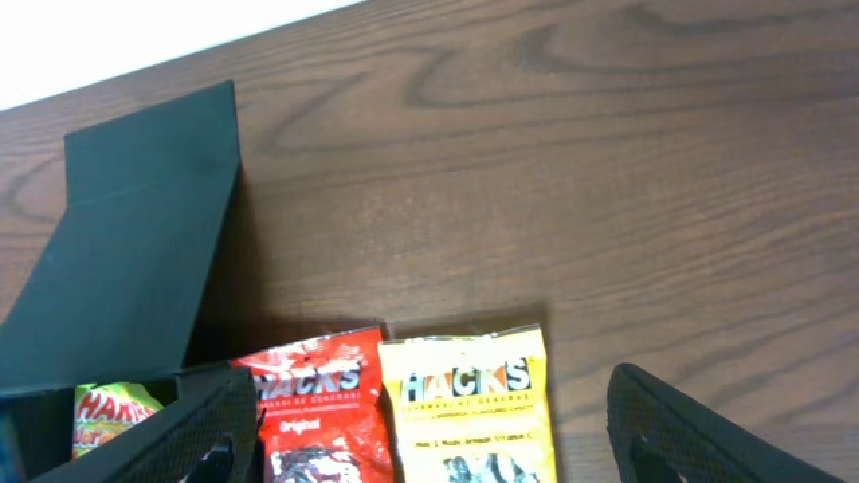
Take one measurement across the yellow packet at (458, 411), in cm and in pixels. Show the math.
Actual span ≈ 10.1 cm
Edge pixels: (395, 417), (546, 404)
Apparent span = √((546 - 395)² + (417 - 404)²) = 152 px
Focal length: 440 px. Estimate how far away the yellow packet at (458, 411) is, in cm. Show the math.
Depth = focal length × actual span / apparent span = 440 × 10.1 / 152 = 29.2 cm
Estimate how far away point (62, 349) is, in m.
0.319
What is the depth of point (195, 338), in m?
0.373
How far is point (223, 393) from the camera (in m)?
0.082
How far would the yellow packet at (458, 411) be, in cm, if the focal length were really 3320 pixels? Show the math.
Depth = focal length × actual span / apparent span = 3320 × 10.1 / 152 = 220.6 cm
